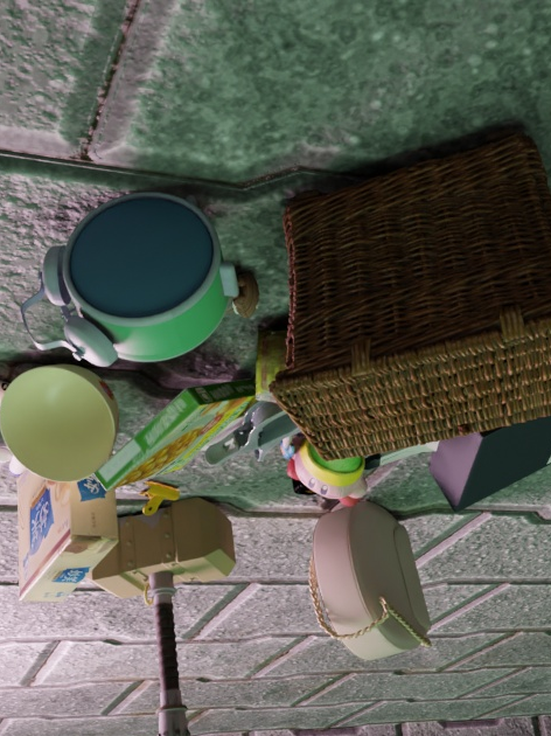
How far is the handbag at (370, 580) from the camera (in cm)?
148.2
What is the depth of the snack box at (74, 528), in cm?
118.9
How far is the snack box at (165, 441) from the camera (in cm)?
107.2
